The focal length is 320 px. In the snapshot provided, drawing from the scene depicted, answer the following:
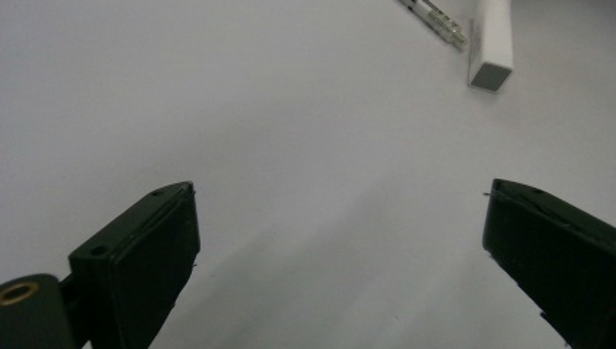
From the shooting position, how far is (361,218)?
14.2 centimetres

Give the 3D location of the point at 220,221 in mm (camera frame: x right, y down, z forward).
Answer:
(-38, 20, 136)

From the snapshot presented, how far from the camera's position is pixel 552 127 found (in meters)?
0.19

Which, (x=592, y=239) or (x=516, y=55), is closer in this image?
(x=592, y=239)

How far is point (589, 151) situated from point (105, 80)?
27.7 cm

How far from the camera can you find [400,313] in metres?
0.12

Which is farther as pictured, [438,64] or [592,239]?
[438,64]

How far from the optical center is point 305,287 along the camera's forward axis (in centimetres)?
12.4

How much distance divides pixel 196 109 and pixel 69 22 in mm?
119

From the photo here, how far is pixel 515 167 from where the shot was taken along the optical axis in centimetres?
16.7

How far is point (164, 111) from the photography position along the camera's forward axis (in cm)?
16.8

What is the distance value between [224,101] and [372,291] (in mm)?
124

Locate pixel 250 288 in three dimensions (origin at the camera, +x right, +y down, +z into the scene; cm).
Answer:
(-2.2, 4.4, 12.1)

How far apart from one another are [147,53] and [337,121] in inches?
4.92

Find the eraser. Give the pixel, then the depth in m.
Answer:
(491, 44), 0.194 m

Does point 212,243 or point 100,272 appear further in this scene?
point 212,243

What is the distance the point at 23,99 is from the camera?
0.539 ft

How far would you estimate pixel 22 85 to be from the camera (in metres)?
0.17
